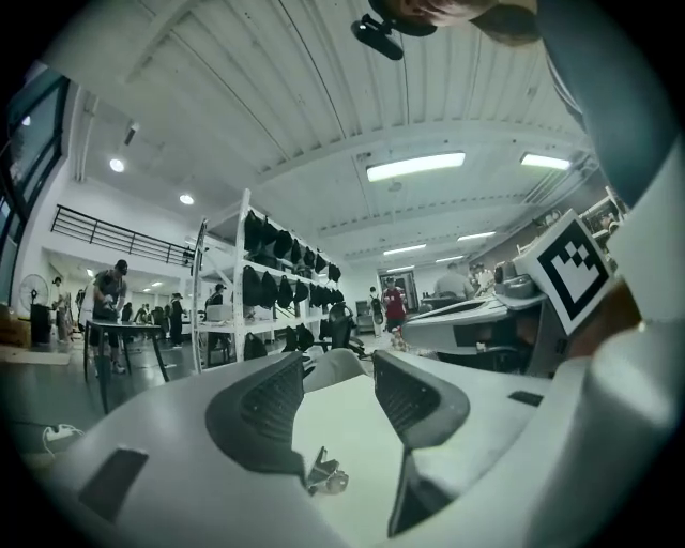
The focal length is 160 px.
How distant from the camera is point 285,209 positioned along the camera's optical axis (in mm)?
2647

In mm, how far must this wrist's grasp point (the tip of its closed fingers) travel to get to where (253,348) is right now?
974

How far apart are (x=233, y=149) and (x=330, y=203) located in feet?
5.83

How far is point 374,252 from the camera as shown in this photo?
16.378ft

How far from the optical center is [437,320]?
0.14m

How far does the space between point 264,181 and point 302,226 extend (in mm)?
1519

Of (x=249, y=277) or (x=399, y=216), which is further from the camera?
(x=399, y=216)

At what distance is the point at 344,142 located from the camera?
154.7cm

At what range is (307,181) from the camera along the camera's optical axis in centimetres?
219.4

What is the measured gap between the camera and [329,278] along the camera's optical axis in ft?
8.31

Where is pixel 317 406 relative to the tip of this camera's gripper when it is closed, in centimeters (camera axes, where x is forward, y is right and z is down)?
(36.8, -9.7, 42.1)

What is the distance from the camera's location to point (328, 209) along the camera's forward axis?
9.811 feet

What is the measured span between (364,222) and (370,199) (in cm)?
73.6

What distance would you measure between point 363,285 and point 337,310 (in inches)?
173.78

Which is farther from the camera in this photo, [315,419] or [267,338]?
[267,338]

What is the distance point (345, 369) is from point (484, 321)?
1201mm

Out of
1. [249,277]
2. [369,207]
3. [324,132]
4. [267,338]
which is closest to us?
[249,277]

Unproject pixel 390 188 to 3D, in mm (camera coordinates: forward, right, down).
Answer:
(1995, 645, -1148)

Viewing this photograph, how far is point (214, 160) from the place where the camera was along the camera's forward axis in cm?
137.4

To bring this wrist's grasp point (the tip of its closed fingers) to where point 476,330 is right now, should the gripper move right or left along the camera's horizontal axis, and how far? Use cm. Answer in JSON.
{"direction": "right", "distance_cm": 10.3}

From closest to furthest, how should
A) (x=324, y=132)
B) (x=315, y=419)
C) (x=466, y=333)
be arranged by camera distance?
(x=466, y=333) < (x=315, y=419) < (x=324, y=132)

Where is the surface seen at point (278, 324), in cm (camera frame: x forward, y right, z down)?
(118.1, -49.5, 40.1)

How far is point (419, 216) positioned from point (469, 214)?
1.57 meters

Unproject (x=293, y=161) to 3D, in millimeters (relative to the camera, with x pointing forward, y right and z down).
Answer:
(1712, -598, -1388)

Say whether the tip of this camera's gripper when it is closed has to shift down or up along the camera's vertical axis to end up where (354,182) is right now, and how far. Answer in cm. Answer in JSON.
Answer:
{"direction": "up", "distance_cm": 147.9}

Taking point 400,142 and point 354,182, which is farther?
point 354,182

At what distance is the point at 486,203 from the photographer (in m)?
2.78
